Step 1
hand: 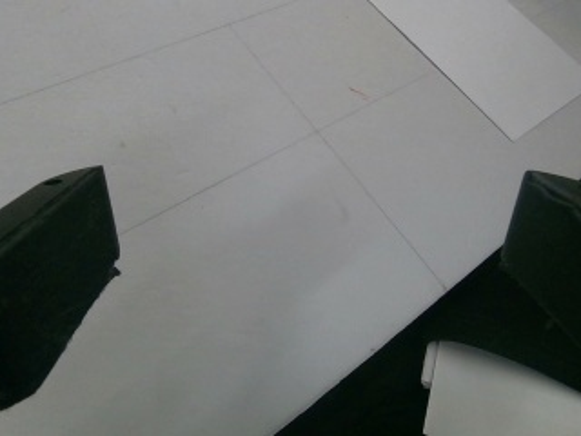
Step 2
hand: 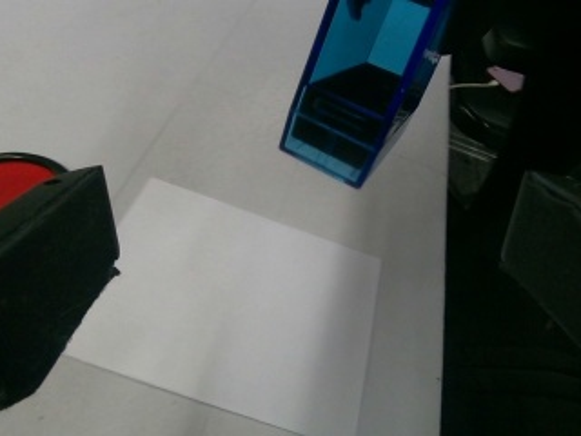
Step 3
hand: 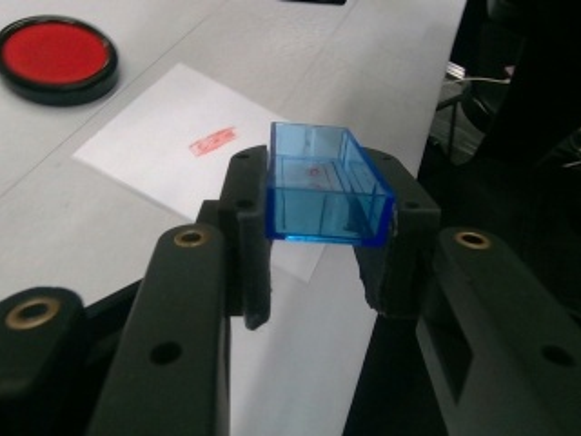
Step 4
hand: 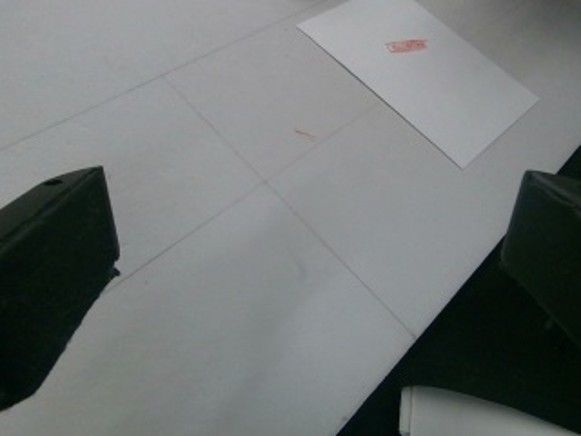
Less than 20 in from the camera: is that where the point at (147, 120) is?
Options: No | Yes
Yes
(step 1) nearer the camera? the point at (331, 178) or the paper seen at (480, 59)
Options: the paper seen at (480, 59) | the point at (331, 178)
the point at (331, 178)
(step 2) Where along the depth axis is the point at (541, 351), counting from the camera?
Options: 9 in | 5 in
9 in
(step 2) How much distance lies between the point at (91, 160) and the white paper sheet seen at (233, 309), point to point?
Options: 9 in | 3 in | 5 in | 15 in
5 in
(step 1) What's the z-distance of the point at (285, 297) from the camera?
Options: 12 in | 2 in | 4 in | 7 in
7 in
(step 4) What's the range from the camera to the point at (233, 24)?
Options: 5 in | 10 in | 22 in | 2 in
10 in
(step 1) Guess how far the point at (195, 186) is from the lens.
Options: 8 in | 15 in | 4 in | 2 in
8 in
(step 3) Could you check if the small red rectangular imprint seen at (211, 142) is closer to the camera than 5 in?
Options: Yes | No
No
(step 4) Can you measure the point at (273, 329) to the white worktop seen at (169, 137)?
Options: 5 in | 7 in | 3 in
5 in
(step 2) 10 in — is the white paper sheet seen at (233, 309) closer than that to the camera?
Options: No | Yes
Yes
